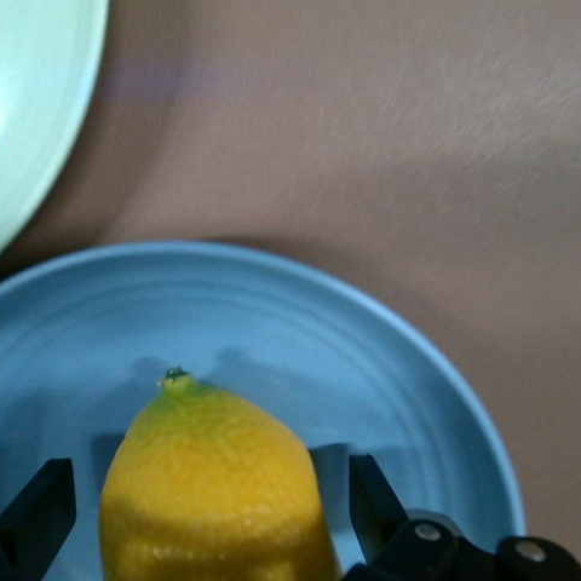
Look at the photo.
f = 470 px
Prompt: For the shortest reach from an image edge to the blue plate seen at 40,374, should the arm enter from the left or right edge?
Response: left

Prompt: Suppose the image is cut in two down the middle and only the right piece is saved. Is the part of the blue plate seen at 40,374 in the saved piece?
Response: no

